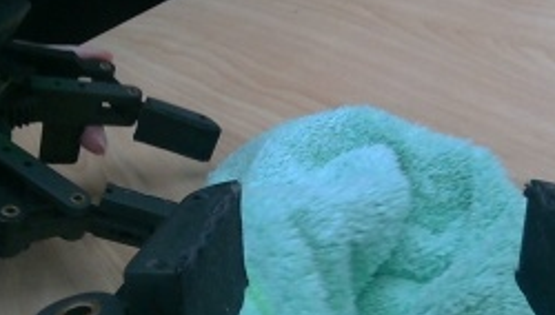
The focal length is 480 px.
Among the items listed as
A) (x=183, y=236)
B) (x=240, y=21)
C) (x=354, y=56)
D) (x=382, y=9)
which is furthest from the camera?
(x=240, y=21)

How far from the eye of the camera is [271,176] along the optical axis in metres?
0.19

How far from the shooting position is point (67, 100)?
0.23 metres

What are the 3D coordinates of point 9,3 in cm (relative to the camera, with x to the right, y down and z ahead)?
(-9.8, -5.7, 19.7)

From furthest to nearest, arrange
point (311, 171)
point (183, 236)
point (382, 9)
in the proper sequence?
point (382, 9), point (311, 171), point (183, 236)

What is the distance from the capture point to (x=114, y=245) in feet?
0.84

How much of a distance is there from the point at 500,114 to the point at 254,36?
0.739 feet

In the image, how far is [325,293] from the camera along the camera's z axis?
15.6 cm

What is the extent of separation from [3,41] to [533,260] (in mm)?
199

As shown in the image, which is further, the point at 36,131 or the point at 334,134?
the point at 36,131

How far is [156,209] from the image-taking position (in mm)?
198

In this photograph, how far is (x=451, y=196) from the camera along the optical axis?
0.18 metres

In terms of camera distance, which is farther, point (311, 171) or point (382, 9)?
point (382, 9)

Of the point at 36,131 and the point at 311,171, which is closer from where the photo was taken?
the point at 311,171

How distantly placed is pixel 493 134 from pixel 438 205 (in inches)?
2.68

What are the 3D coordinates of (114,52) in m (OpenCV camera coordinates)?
(-0.146, -0.096, 0.470)

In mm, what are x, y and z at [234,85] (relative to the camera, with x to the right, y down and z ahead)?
(-29, -50, 349)

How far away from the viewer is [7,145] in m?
0.20

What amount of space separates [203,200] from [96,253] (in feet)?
0.60

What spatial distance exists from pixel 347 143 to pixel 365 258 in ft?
0.17

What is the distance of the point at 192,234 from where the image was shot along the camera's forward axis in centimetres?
7.9

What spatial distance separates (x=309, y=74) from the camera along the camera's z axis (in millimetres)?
327

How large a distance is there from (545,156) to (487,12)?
6.04 inches
